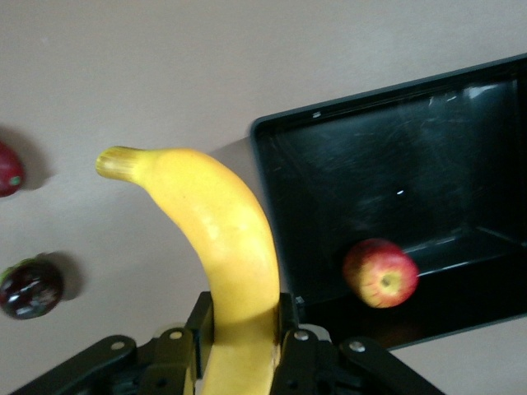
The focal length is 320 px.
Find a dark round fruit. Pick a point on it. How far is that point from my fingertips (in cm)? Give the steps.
Where the fingertips would meet: at (246, 321), depth ≈ 16.4 cm
Dark round fruit: at (30, 288), depth ≈ 33.0 cm
Ahead = object depth − fingertip depth = 33.0 − 16.4 = 16.6 cm
Right of the fingertips ≈ -23.5 cm
Down from the fingertips ≈ 2.9 cm
Straight-line distance = √(ahead² + right² + down²) = √(16.6² + (-23.5)² + 2.9²) = 28.9 cm
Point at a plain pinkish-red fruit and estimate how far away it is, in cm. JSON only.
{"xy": [9, 169], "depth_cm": 31.7}
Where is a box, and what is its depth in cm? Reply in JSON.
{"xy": [370, 94], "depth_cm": 25.3}
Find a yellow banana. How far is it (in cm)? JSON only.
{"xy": [223, 239], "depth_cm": 13.7}
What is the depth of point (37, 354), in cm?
39.7
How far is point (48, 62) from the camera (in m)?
0.332
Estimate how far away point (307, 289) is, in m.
0.400
